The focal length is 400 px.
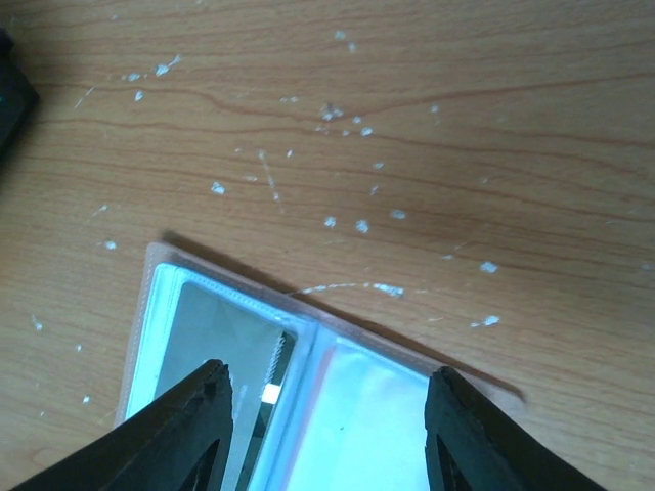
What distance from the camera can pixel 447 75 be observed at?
13.2 cm

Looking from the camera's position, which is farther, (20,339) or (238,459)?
(20,339)

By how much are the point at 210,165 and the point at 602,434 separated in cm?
16.9

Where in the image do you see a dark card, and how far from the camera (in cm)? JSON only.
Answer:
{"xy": [219, 343], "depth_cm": 15.9}

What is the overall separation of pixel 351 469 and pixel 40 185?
204mm

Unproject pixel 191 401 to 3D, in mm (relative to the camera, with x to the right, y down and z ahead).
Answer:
(-24, 28, 71)

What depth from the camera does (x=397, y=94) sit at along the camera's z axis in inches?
5.43

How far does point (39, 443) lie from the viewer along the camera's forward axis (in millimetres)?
224

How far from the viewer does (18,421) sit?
9.01 inches

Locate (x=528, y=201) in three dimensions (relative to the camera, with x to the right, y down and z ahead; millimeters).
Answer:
(64, -13, 126)

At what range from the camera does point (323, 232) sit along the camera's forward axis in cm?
15.2

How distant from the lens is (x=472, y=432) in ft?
0.22

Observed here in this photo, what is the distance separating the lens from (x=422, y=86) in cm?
13.5

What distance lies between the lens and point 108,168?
18.9 cm

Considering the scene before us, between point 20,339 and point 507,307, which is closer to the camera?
point 507,307

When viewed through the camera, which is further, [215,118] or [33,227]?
[33,227]

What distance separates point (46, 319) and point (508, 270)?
22.8 centimetres

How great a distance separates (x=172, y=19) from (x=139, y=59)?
2.4 centimetres
